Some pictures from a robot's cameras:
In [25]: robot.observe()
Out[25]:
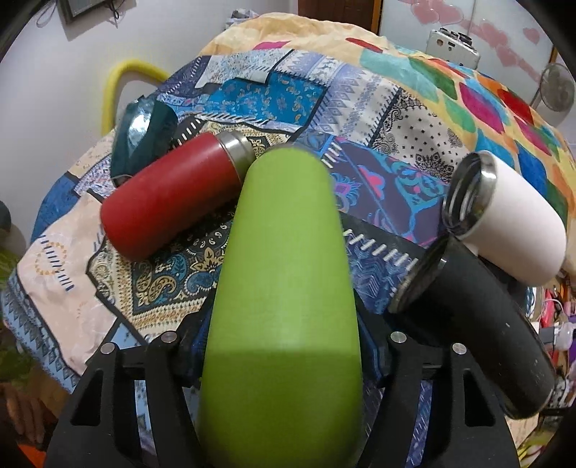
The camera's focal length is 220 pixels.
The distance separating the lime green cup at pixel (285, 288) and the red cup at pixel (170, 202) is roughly 10 cm.
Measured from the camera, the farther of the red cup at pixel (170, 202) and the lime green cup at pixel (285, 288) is the red cup.
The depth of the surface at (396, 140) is 33 cm.
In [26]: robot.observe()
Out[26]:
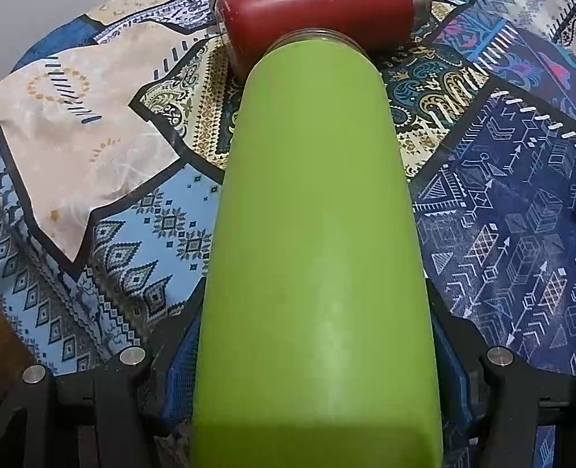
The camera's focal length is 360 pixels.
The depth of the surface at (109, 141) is 20 cm.
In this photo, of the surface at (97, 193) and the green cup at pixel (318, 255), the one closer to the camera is the green cup at pixel (318, 255).
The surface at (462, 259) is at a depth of 13 cm.
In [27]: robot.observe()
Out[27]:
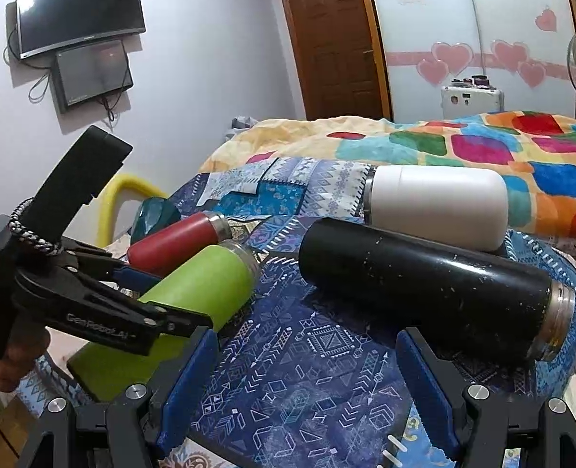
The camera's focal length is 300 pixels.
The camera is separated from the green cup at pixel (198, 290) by 21 cm.
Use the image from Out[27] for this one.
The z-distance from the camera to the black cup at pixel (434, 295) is 16 cm.
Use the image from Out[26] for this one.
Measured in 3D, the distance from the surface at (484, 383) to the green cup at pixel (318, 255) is 5 cm.
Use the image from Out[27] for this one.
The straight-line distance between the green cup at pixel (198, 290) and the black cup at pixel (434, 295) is 16 cm.
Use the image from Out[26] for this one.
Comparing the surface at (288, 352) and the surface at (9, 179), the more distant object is the surface at (9, 179).
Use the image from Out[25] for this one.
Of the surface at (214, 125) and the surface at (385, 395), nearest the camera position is the surface at (385, 395).
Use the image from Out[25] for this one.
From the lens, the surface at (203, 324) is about 8 cm away.
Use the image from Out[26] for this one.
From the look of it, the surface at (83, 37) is 39 cm from the camera.
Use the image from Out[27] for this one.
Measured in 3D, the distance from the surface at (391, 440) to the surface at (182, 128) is 181 cm.
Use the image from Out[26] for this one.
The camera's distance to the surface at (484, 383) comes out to 7 cm.
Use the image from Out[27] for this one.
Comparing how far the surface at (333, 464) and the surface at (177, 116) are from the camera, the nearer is the surface at (333, 464).
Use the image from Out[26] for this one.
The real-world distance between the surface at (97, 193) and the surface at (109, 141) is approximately 5 cm.
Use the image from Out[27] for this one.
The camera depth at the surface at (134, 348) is 13 cm.
